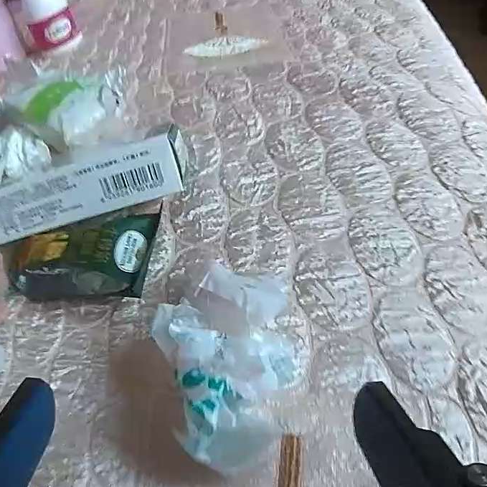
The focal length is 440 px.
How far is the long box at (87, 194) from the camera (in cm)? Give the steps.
Real size ≈ 2.9 cm
Opposite edges: (76, 157), (94, 216)
Size in the image = √((94 − 76)² + (216 − 157)²) = 62 px
Distance = focal length × real size ÷ size in the image = 440 × 2.9 ÷ 62 = 20.6 cm
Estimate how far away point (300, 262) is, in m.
0.187
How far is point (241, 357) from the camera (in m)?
0.141
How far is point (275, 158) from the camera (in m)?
0.230
